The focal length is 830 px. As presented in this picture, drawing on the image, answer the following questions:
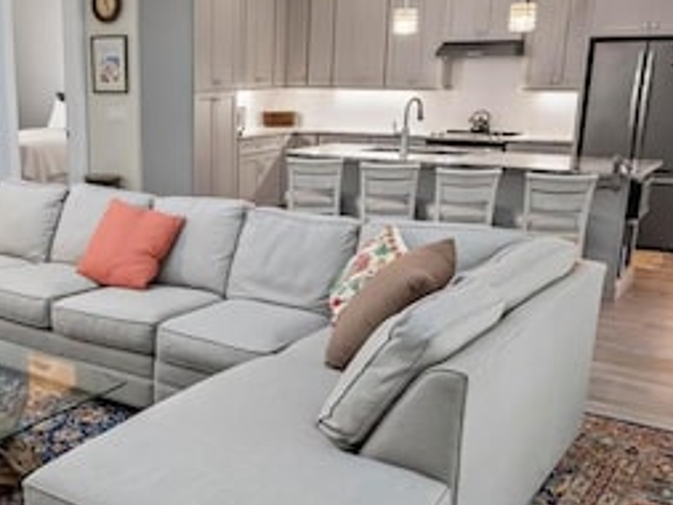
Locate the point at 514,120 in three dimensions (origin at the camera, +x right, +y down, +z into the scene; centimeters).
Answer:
(169, -129, 887)

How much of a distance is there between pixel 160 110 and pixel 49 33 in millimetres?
2792

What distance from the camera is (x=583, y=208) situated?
543cm

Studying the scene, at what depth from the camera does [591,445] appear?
366 cm

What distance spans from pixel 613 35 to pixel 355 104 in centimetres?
286

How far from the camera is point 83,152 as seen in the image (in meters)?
7.70

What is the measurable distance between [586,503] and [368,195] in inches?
122

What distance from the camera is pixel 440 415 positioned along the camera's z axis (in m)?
2.14

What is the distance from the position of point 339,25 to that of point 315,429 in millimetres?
7551

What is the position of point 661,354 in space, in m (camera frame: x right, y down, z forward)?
(1.70, 0.57, 4.94)

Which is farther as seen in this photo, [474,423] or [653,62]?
[653,62]

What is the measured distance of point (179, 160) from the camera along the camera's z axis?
7682 mm

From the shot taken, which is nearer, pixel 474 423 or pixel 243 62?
pixel 474 423

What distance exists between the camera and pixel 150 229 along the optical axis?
13.0ft

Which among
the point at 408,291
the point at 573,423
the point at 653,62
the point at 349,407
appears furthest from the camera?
the point at 653,62

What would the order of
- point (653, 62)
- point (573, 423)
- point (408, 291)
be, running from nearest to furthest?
point (408, 291) < point (573, 423) < point (653, 62)

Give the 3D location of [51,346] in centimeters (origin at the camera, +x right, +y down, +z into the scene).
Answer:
(-134, 45, 373)

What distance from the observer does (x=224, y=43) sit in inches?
316

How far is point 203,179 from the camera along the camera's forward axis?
7804 mm

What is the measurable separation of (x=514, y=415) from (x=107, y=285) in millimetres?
2126

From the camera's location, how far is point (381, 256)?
11.1ft

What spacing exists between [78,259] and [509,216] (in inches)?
118

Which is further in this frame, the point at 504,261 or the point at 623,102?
the point at 623,102
